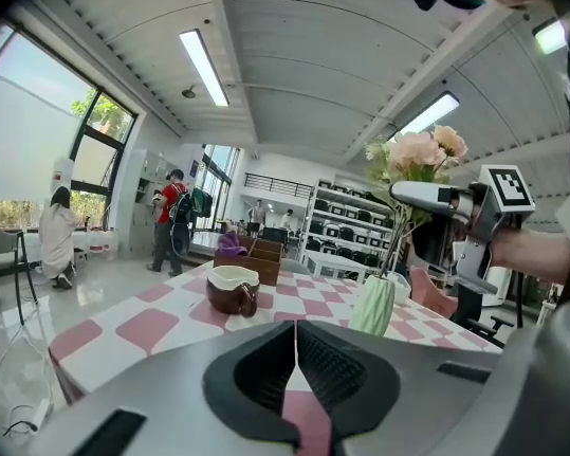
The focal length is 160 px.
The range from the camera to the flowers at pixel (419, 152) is 17 cm.
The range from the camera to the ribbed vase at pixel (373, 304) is 17 cm.
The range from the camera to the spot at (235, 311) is 25 cm.
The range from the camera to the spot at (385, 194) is 21 cm.
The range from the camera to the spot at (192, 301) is 26 cm.
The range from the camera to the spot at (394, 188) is 19 cm.
